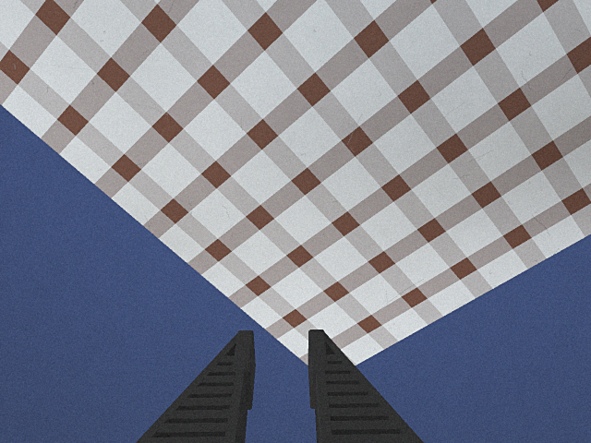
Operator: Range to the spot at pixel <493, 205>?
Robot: Roughly 256 mm
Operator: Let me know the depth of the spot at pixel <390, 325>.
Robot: Roughly 304 mm
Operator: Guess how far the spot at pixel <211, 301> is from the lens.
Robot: Roughly 1437 mm
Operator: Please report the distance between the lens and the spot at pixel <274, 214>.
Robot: Roughly 264 mm
